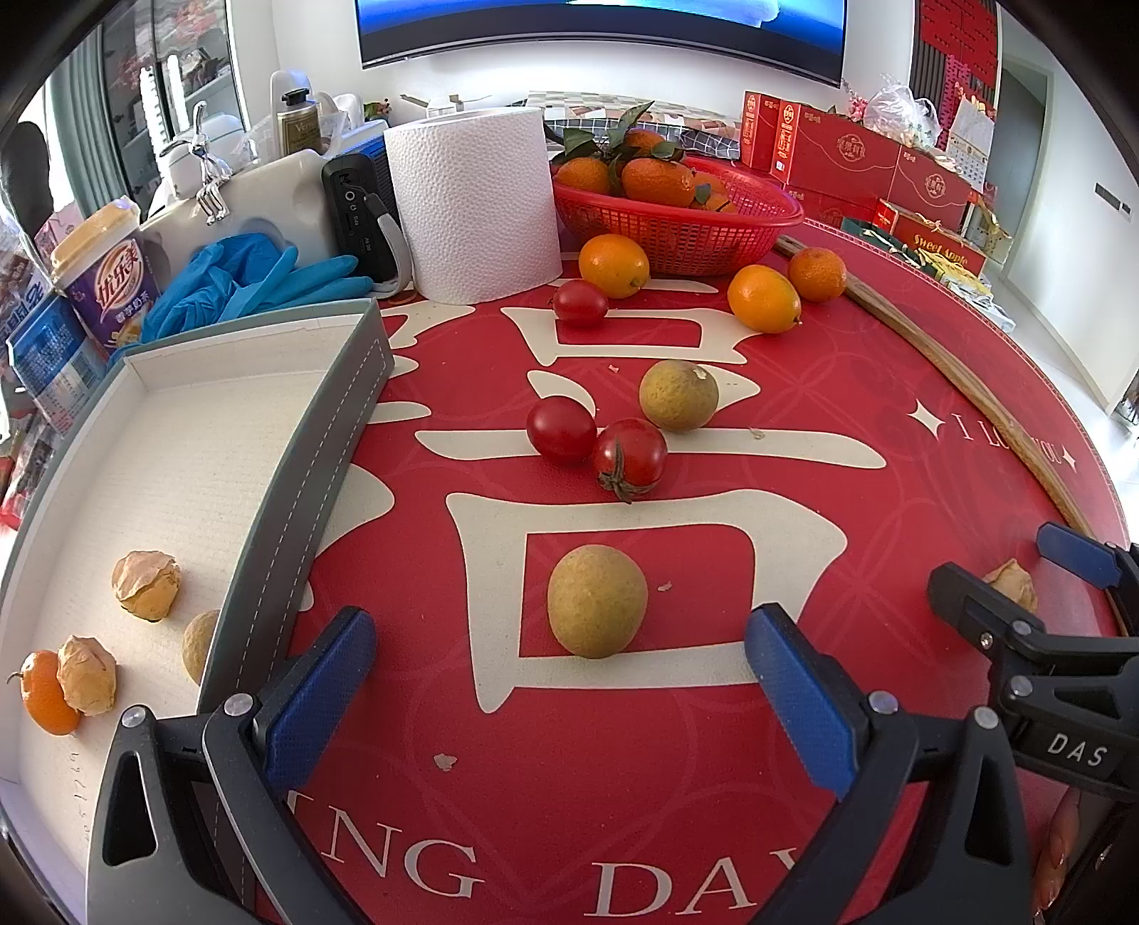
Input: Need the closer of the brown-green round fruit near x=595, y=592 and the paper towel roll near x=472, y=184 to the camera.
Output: the brown-green round fruit
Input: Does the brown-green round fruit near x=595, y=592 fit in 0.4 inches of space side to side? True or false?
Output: false
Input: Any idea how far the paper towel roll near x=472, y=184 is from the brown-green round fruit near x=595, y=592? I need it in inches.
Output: 7.0 inches
